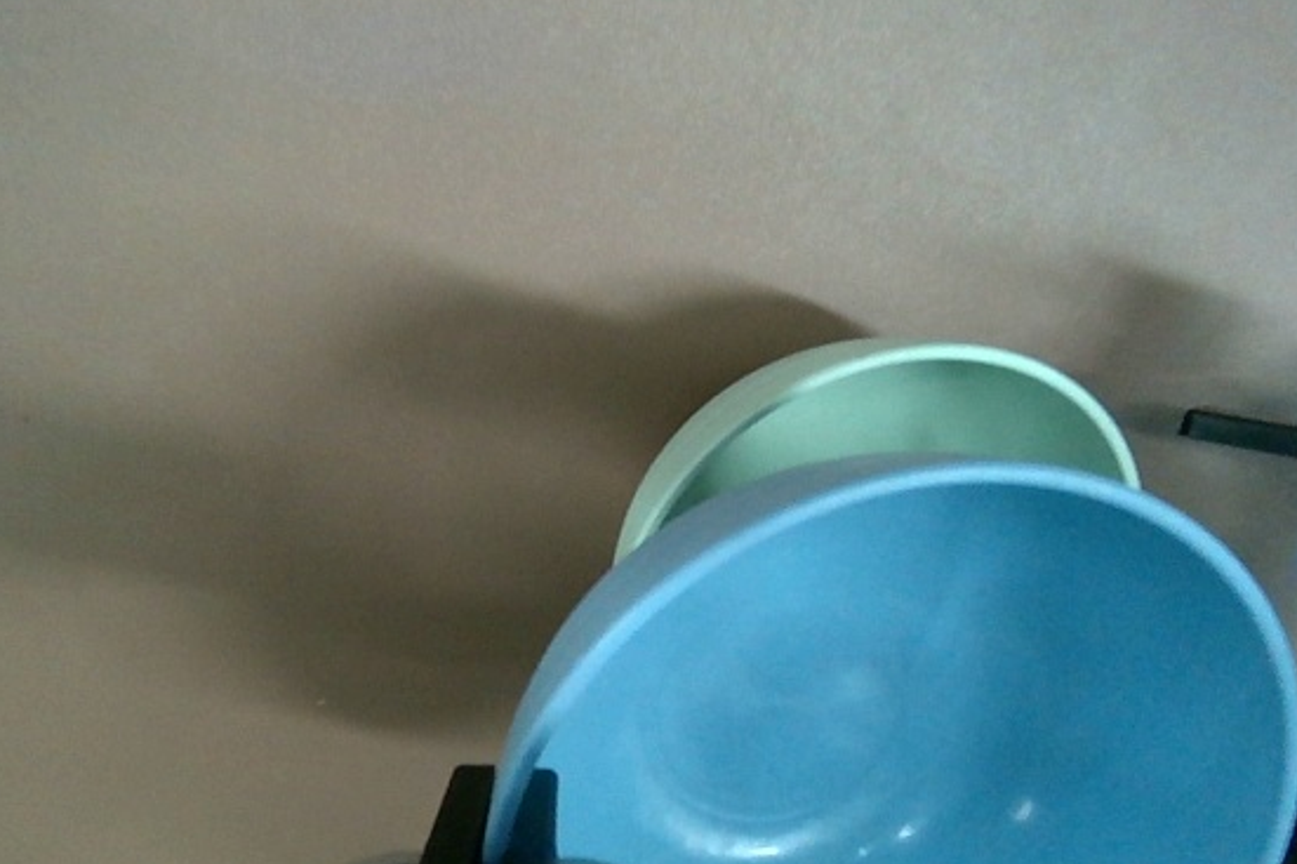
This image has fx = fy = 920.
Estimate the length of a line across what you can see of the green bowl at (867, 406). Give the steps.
Actual size ≈ 9.3 cm
Edges: (656, 462), (1094, 398)
Size in the image = √((1094 − 656)² + (462 − 398)²) = 443 px
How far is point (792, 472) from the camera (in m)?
0.14
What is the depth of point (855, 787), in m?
0.19
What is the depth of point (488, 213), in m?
0.22
